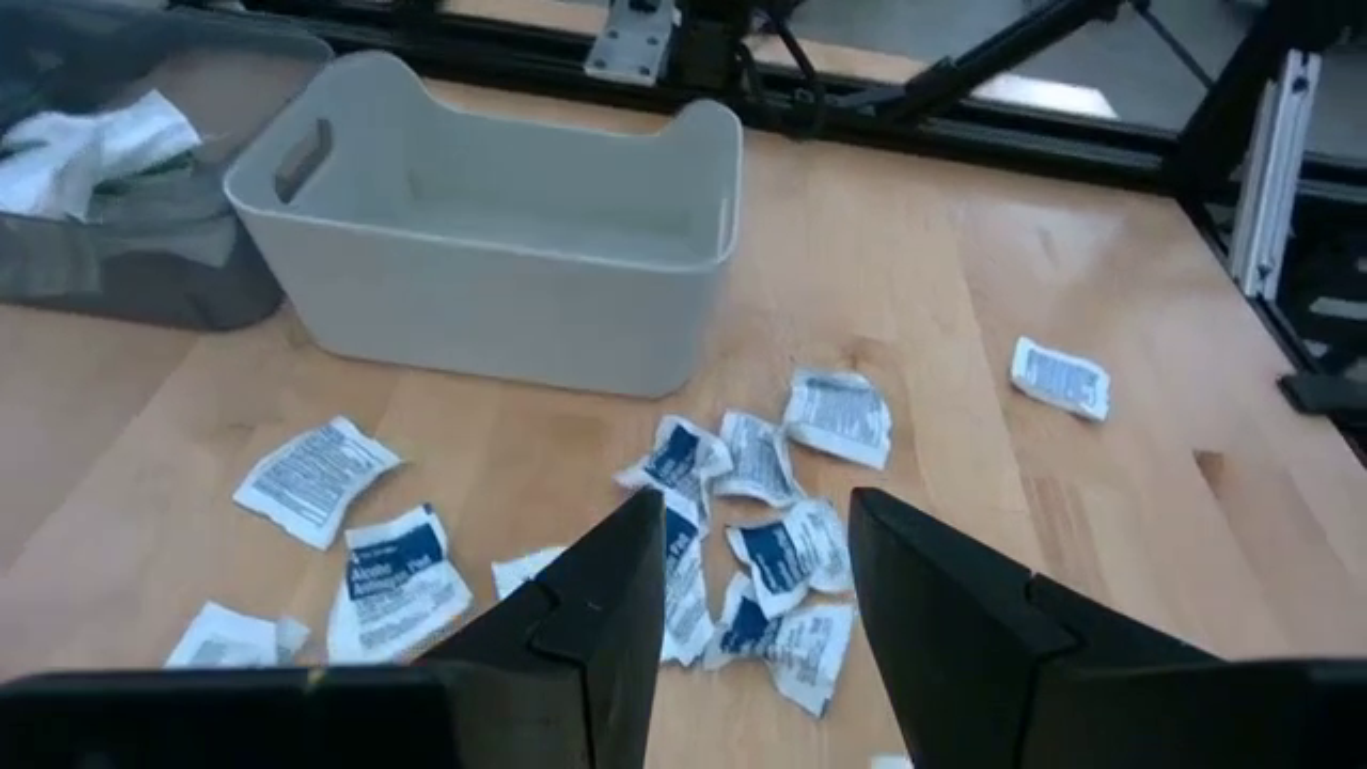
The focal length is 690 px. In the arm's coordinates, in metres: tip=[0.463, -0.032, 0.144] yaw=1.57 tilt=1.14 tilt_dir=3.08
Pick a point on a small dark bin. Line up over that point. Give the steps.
Small dark bin: at (159, 263)
Spot straight below the gripper: below the picture
Gap right in the picture: about -0.242 m
Gap up in the picture: about 0.202 m
Picture right, in the arm's axes = (cos(yaw), sin(yaw)) = (cos(1.57), sin(1.57)) = (0.001, 1.000)
Picture up, in the arm's axes = (-sin(yaw), cos(yaw)) = (-1.000, 0.001)
Move = gap right * picture right + gap up * picture up = -0.242 * (0.001, 1.000) + 0.202 * (-1.000, 0.001) = (-0.202, -0.242) m
Goal = tip + move = (0.463, -0.032) + (-0.202, -0.242) = (0.261, -0.274) m
Distance to move = sqrt((-0.202)^2 + (-0.242)^2) = 0.315 m
Already lined up (within 0.02 m)? 0.315 >= 0.02, so no
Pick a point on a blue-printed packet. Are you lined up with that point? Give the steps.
Blue-printed packet: at (791, 547)
Spot straight below the gripper: below the picture
Gap right in the picture: about 0.048 m
Gap up in the picture: about 0.083 m
Picture right, in the arm's axes = (cos(yaw), sin(yaw)) = (cos(1.57), sin(1.57)) = (0.001, 1.000)
Picture up, in the arm's axes = (-sin(yaw), cos(yaw)) = (-1.000, 0.001)
Move = gap right * picture right + gap up * picture up = 0.048 * (0.001, 1.000) + 0.083 * (-1.000, 0.001) = (-0.083, 0.048) m
Goal = tip + move = (0.463, -0.032) + (-0.083, 0.048) = (0.380, 0.016) m
Distance to move = sqrt((-0.083)^2 + 0.048^2) = 0.096 m
Lined up (within 0.02 m)? 0.096 >= 0.02, so no
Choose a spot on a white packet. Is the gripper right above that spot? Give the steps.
White packet: at (302, 488)
Spot straight below the gripper: below the picture
Gap right in the picture: about -0.140 m
Gap up in the picture: about 0.094 m
Picture right, in the arm's axes = (cos(yaw), sin(yaw)) = (cos(1.57), sin(1.57)) = (0.001, 1.000)
Picture up, in the arm's axes = (-sin(yaw), cos(yaw)) = (-1.000, 0.001)
Move = gap right * picture right + gap up * picture up = -0.140 * (0.001, 1.000) + 0.094 * (-1.000, 0.001) = (-0.094, -0.140) m
Goal = tip + move = (0.463, -0.032) + (-0.094, -0.140) = (0.369, -0.172) m
Distance to move = sqrt((-0.094)^2 + (-0.140)^2) = 0.169 m
Lined up (within 0.02 m)? 0.169 >= 0.02, so no
